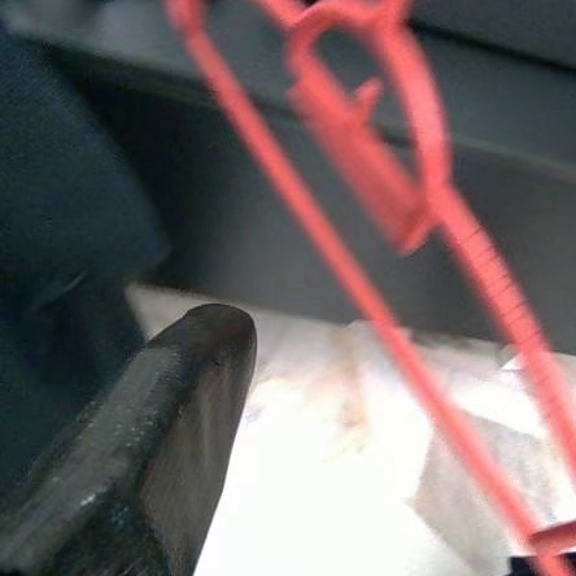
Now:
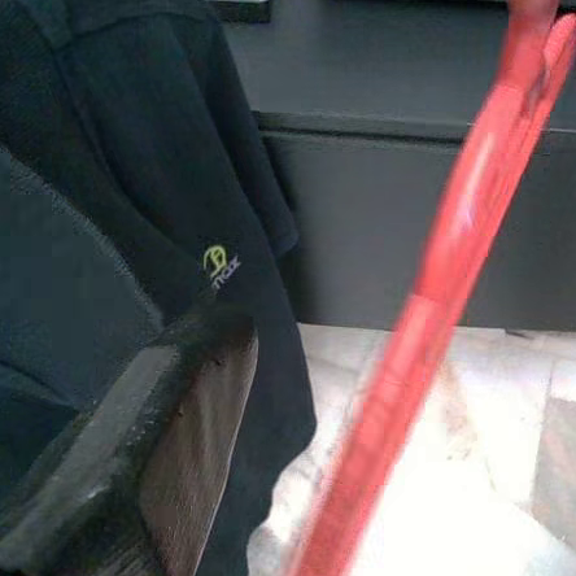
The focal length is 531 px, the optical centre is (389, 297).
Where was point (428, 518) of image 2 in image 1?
[316, 506]
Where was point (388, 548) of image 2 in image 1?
[273, 532]
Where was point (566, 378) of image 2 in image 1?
[461, 387]
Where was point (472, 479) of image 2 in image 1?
[363, 473]
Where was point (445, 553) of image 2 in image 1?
[329, 541]
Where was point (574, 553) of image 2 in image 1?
[449, 548]
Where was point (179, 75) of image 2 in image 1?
moved
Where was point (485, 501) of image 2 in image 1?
[373, 494]
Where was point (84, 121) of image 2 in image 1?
moved
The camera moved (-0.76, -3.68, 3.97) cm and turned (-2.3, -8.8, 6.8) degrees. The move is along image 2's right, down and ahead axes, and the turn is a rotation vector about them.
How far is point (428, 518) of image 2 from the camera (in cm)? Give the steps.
Match in image 1: (316, 506)
Lens distortion: small
With the camera's turn undone = (316, 506) rotated by (2.3, 8.8, -6.8) degrees = (422, 483)
Parallax in y = 483 − 518 = -35 px
Pixels from centre = 483 − 297 = 186 px
Depth = (focal length × move down − pixels from centre × move ahead) ÷ parallax = (531 × (-3.68) − 186 × 3.97) ÷ (-35) = (-1954.08 − 738.42) ÷ (-35) = -2692.5 ÷ (-35) = 76.9 cm
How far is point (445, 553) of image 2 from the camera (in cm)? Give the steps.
Match in image 1: (329, 541)
Lens distortion: small
With the camera's turn undone = (329, 541) rotated by (2.3, 8.8, -6.8) degrees = (438, 516)
Parallax in y = 516 − 553 = -37 px
Pixels from centre = 516 − 297 = 219 px
Depth = (focal length × move down − pixels from centre × move ahead) ÷ parallax = (531 × (-3.68) − 219 × 3.97) ÷ (-37) = (-1954.08 − 869.43) ÷ (-37) = -2823.51 ÷ (-37) = 76.3 cm
